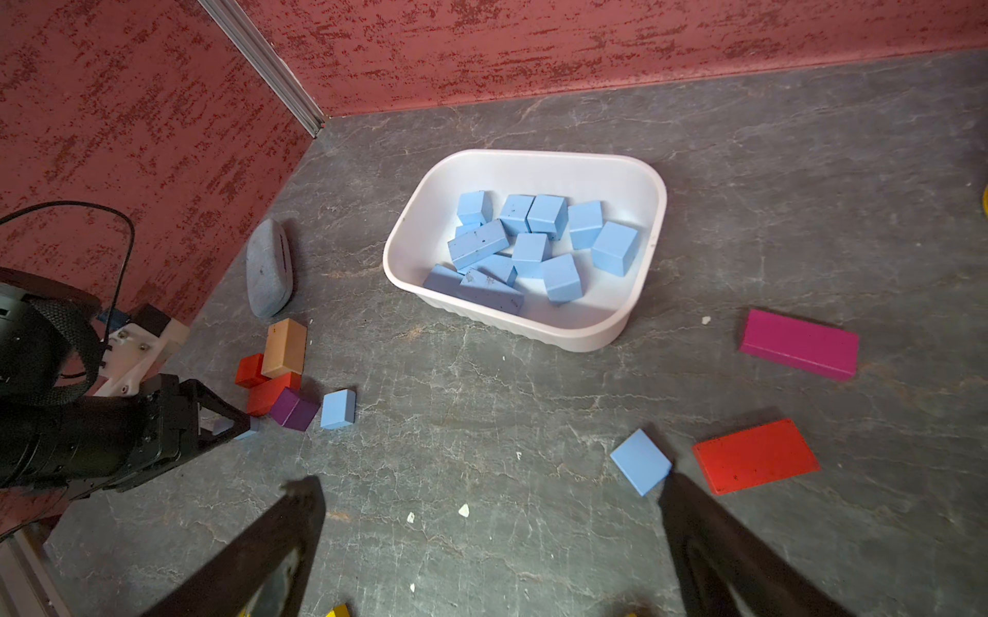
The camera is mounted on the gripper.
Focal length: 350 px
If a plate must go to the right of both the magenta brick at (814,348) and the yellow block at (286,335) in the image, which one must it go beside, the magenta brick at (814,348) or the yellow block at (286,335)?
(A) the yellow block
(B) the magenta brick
B
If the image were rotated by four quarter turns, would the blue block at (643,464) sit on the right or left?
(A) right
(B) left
A
